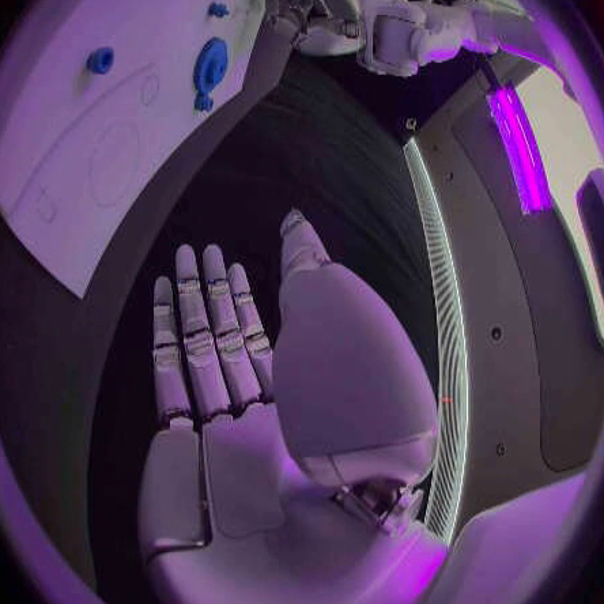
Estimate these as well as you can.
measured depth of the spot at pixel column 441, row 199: 1.42 m.
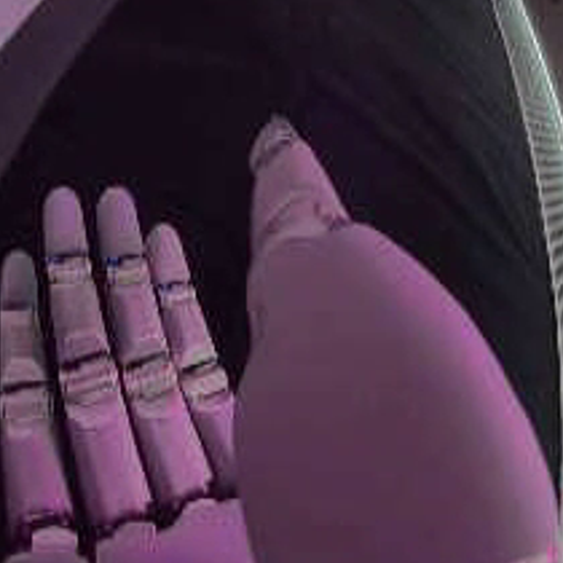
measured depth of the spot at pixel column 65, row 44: 0.27 m.
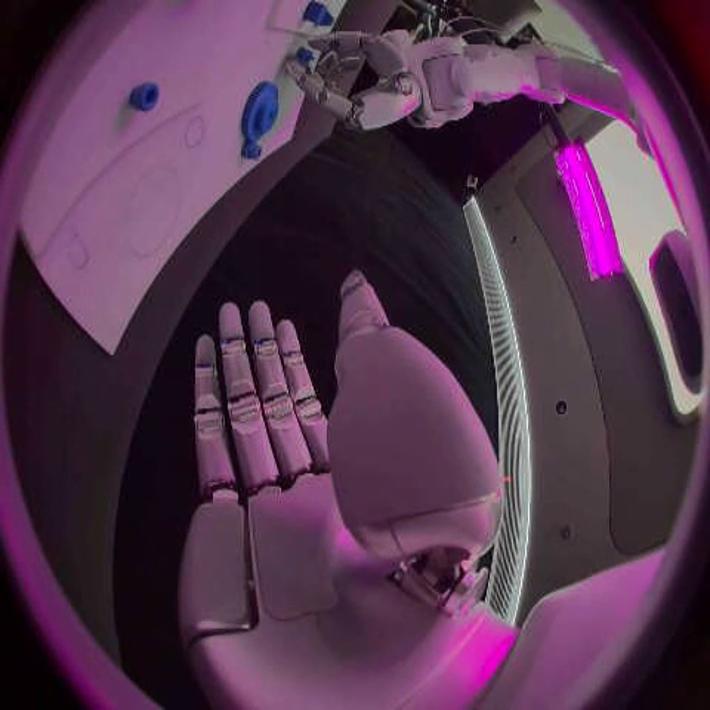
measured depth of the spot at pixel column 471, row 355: 1.11 m.
